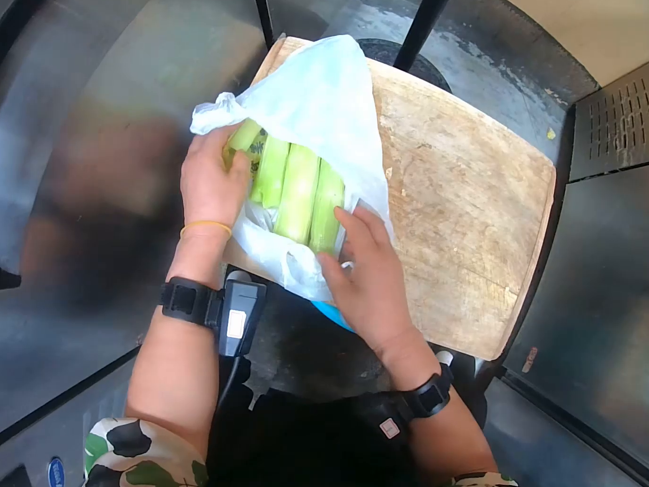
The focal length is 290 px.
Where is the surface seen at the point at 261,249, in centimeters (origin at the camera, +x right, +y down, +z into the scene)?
(-6.6, 0.6, 30.3)

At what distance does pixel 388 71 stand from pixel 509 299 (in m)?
0.371

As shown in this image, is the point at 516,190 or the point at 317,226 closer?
the point at 317,226

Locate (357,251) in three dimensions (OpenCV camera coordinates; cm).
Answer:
(3.0, 0.7, 26.5)

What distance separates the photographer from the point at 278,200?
32.3 cm

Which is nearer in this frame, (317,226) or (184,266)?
(184,266)

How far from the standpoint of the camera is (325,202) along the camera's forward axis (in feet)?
1.054

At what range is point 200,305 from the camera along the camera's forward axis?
0.231 m

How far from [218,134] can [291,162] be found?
0.294ft

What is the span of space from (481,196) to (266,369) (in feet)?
2.093

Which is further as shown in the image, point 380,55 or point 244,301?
point 380,55

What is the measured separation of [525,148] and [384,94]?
0.237m

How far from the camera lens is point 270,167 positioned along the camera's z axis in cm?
32.1

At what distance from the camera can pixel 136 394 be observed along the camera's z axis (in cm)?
17.6

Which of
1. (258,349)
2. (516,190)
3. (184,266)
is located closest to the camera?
(184,266)

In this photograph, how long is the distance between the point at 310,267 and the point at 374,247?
0.255ft

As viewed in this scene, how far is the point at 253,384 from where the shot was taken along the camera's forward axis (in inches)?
27.58

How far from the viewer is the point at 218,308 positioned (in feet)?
0.780

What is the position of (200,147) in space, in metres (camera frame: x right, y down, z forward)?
(-0.122, -0.098, 0.263)

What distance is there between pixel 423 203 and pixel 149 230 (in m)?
0.365

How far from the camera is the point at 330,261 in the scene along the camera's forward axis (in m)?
0.285

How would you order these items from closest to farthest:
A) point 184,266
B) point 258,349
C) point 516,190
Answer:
point 184,266
point 516,190
point 258,349

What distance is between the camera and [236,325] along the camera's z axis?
9.16 inches
